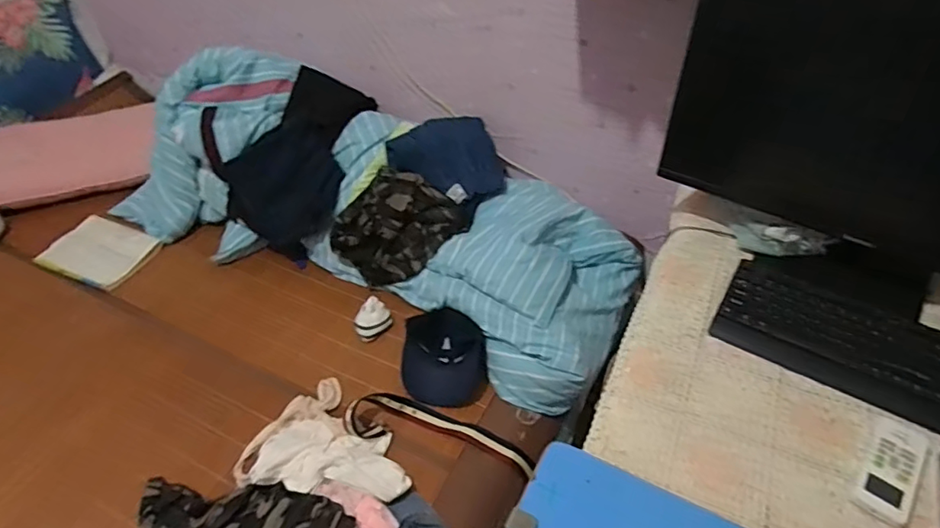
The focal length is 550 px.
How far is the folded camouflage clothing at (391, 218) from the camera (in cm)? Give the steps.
Opposite edges: (445, 193), (364, 281)
True size ≈ 28.2 cm
Size in pixels = √((445 − 364)² + (281 − 193)²) = 120 px
Depth = focal length × true size / size in pixels = 550 × 28.2 / 120 = 129.2 cm
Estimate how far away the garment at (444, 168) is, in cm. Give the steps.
Opposite edges: (413, 127), (505, 190)
True size ≈ 27.0 cm
Size in pixels = √((505 − 413)² + (190 − 127)²) = 112 px
Depth = focal length × true size / size in pixels = 550 × 27.0 / 112 = 132.6 cm
